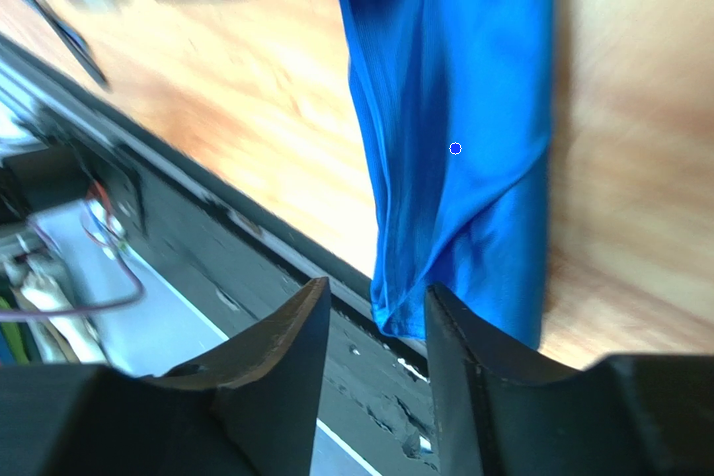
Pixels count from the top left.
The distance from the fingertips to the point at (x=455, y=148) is 0.059 m.
